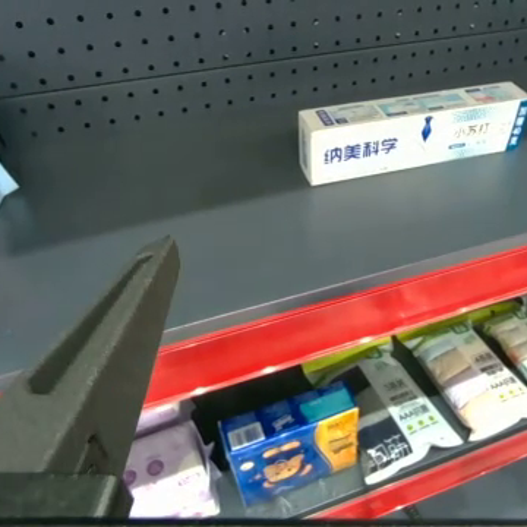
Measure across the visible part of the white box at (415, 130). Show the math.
True size ~ 6.6 cm
Opposite edges: (410, 95), (421, 166)
Size in pixels = sqrt((421 - 410)**2 + (166 - 95)**2) = 72 px
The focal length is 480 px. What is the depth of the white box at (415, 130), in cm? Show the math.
Distance = focal length * true size / size in pixels = 480 * 6.6 / 72 = 44.0 cm
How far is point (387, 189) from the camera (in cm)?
43.4
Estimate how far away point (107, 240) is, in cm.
38.5
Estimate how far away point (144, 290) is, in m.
0.103
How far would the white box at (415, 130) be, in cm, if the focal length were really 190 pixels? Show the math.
Distance = focal length * true size / size in pixels = 190 * 6.6 / 72 = 17.4 cm
